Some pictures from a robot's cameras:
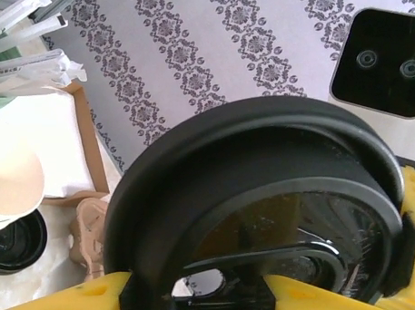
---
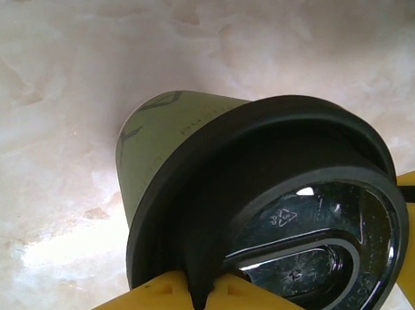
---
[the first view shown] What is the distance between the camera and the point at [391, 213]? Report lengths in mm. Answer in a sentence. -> In camera coordinates, the point at [391, 213] has a depth of 88 mm.
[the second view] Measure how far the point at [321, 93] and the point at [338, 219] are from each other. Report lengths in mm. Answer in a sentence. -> The 3D distance between the point at [321, 93] and the point at [338, 219] comes to 143 mm.
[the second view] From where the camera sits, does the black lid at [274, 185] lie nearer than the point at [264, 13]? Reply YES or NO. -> YES
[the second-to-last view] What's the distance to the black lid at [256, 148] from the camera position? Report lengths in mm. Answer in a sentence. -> The camera is separated from the black lid at [256, 148] by 82 mm.
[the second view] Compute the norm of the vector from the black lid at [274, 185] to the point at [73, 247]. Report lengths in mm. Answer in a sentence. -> In the real scene, the black lid at [274, 185] and the point at [73, 247] are separated by 156 mm, point to point.
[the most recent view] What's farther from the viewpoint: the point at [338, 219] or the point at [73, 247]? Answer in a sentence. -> Between the point at [73, 247] and the point at [338, 219], the one that lies farther from the camera is the point at [73, 247].
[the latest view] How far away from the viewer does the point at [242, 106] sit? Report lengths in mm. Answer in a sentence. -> From where the picture was taken, the point at [242, 106] is about 88 mm away.
